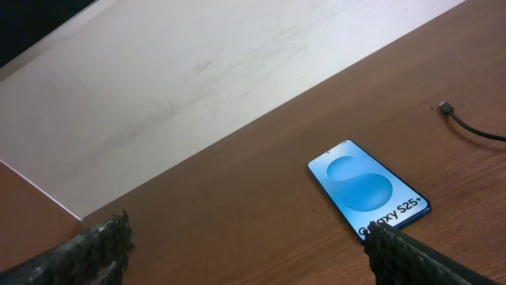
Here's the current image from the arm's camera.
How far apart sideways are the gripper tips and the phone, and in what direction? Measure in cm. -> 13.2 cm right
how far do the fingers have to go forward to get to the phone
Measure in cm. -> Approximately 15.9 cm
